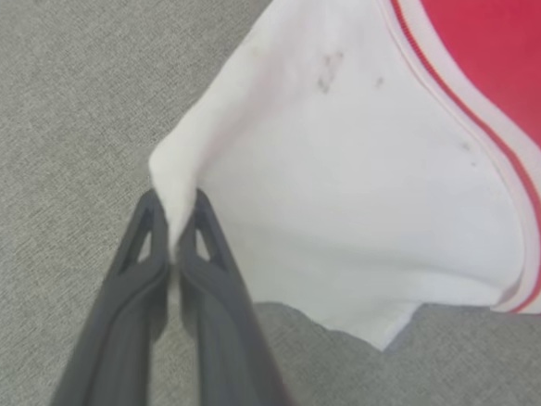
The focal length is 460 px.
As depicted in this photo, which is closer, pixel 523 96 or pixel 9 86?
pixel 523 96

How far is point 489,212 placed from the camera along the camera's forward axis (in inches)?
6.39

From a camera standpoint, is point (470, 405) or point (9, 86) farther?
point (9, 86)

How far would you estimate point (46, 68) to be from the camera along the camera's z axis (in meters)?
0.230

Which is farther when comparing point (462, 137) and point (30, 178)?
point (30, 178)

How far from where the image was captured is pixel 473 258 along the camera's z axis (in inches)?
6.44

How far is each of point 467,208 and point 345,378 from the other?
0.079 meters

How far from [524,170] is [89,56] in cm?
20.4

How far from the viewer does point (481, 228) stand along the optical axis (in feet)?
0.532

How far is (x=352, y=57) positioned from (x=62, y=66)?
0.158 meters

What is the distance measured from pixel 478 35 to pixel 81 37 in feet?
0.630

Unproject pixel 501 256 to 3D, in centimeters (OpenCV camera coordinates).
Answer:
(7.4, 1.7, 16.3)

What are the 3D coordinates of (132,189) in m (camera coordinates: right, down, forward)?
(-0.064, -0.006, 0.205)

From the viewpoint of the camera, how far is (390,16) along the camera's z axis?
0.545 ft

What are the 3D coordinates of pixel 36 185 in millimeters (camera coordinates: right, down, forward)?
(-115, -8, 208)

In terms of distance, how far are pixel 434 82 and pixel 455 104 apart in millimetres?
10

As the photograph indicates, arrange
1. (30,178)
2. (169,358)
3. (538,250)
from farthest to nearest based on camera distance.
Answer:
(30,178), (169,358), (538,250)

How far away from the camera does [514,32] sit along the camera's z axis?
0.181 meters

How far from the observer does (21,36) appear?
241 mm

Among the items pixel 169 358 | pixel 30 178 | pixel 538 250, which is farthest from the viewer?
pixel 30 178

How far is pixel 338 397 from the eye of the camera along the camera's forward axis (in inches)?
7.27

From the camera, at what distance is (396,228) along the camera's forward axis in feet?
0.529

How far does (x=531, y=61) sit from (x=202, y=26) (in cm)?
14.6
